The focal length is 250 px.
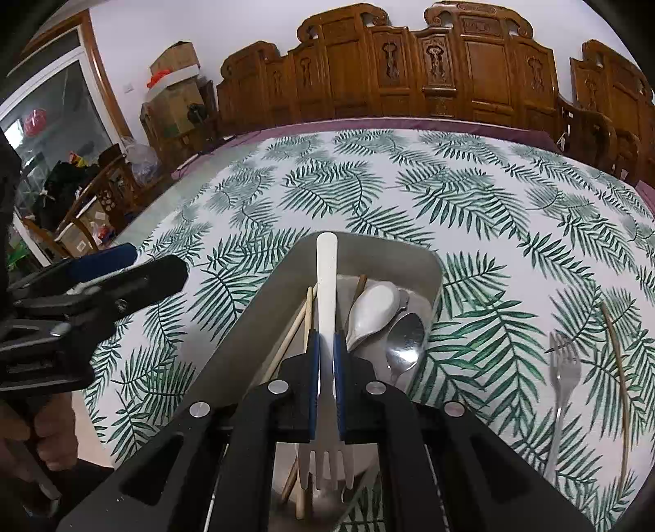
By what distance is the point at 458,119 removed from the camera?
33.80 inches

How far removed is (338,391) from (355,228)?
235 mm

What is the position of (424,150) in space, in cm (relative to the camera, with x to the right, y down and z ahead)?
(18.7, -23.8, 41.1)

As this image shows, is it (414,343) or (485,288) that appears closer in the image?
(414,343)

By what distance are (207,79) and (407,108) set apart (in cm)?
158.4

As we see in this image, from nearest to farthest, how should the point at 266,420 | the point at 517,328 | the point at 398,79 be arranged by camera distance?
the point at 266,420 < the point at 517,328 < the point at 398,79

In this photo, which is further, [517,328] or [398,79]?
[398,79]

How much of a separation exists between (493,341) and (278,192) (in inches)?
14.86

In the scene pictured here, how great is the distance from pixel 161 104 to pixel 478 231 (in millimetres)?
2042

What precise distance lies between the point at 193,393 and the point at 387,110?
1.294 metres

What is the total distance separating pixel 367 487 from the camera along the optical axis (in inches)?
4.68

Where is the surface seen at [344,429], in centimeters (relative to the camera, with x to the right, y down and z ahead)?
(0.5, 4.6, 6.6)

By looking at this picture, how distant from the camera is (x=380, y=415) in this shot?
7.0 cm

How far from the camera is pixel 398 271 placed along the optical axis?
203mm

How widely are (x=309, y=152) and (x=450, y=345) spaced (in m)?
0.496

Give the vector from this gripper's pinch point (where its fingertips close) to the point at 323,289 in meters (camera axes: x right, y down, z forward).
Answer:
(-0.003, -0.029, 0.010)

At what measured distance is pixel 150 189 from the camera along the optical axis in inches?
52.45

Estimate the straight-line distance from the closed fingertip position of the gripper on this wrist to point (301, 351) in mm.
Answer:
79

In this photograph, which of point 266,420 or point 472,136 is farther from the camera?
point 472,136

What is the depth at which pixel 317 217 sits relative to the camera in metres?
0.329

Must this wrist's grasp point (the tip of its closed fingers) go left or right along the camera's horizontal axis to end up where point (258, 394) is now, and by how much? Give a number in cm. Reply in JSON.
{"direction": "left", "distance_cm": 2.4}

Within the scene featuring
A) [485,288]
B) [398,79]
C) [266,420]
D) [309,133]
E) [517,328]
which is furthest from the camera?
[398,79]

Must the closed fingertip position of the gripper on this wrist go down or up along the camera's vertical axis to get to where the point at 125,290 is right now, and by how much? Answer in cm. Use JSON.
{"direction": "up", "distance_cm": 3.1}

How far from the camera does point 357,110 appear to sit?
42.42 inches

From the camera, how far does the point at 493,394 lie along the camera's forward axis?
13.7 centimetres

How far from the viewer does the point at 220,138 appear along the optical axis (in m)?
1.587

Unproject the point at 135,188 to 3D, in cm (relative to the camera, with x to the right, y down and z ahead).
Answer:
(-109.4, -50.1, 107.6)
